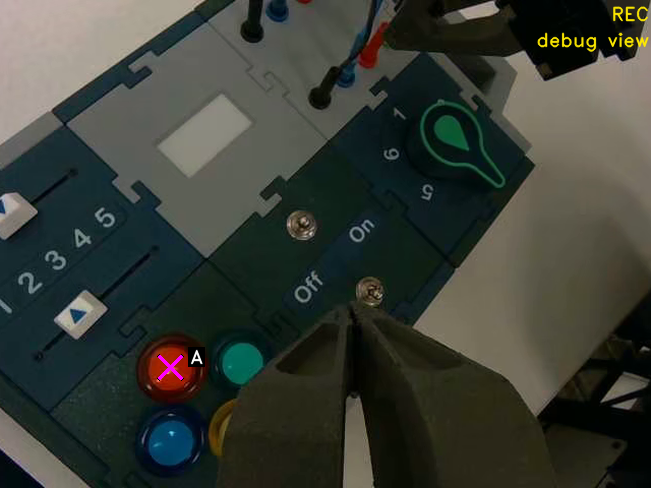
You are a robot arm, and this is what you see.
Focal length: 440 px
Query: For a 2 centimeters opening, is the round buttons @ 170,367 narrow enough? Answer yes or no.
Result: No.
